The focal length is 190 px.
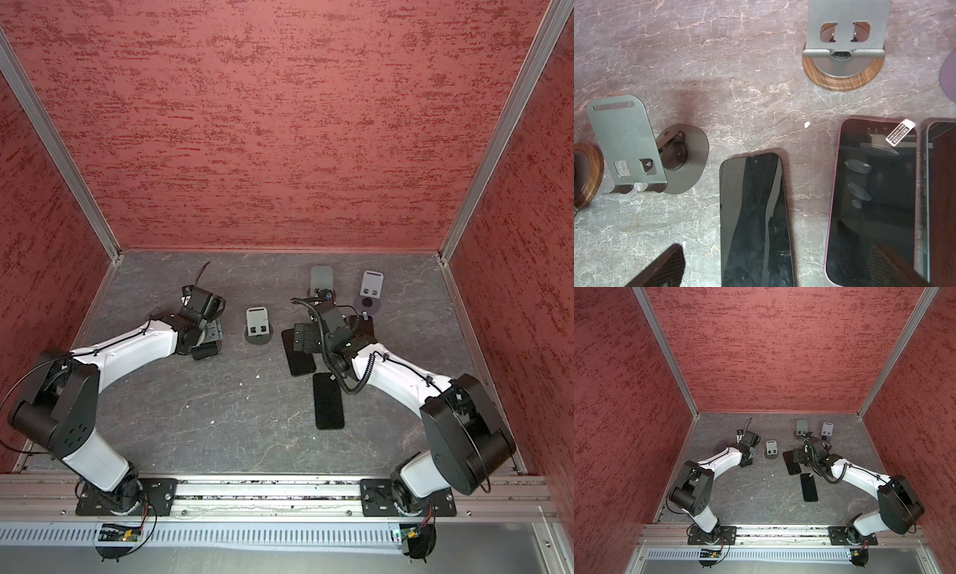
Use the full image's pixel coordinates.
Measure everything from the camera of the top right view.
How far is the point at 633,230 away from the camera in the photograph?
0.766 ft

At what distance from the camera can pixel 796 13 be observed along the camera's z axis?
0.884 feet

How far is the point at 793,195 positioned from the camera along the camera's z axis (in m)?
0.201

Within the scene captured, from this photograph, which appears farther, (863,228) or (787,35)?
(787,35)

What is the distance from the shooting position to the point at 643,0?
0.365 metres

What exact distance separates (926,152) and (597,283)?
1.209ft

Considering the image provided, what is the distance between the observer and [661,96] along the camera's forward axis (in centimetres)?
28.5

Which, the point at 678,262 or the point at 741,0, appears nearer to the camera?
the point at 678,262

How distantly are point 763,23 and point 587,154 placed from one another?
0.962ft

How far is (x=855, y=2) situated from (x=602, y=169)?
0.346 meters

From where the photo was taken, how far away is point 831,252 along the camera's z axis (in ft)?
0.558

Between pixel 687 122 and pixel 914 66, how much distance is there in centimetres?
27.7

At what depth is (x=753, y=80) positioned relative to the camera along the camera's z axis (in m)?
0.254

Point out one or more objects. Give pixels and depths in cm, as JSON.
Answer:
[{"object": "wooden-base stand", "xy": [589, 175], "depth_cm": 26.2}]

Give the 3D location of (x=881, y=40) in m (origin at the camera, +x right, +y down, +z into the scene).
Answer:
(0.101, -0.083, 0.164)

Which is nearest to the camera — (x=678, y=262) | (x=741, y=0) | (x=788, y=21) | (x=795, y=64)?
(x=678, y=262)

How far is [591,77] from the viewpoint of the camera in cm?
33.5

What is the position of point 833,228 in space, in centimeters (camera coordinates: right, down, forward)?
(6.3, 7.4, 17.5)
